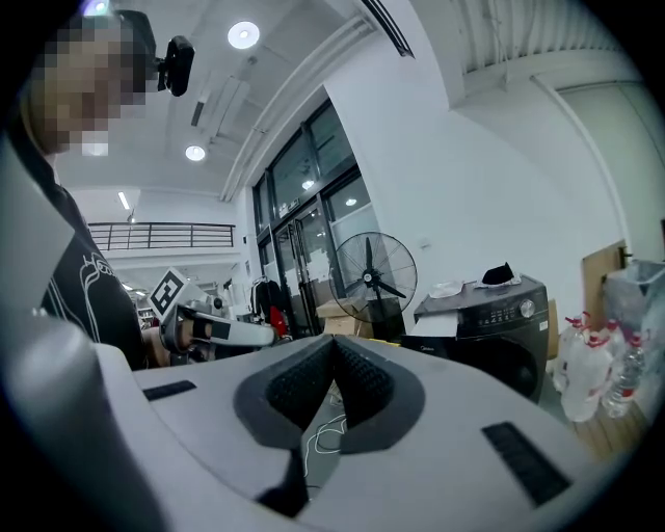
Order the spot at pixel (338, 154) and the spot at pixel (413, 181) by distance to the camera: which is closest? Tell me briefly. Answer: The spot at pixel (413, 181) is the nearer one.
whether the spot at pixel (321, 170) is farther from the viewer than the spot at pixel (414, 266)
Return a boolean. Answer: True
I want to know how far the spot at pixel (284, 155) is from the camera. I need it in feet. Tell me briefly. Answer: Around 11.8 ft.
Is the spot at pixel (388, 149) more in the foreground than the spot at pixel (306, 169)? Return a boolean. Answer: True
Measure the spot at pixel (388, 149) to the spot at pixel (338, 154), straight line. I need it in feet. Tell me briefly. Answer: Around 4.2 ft.
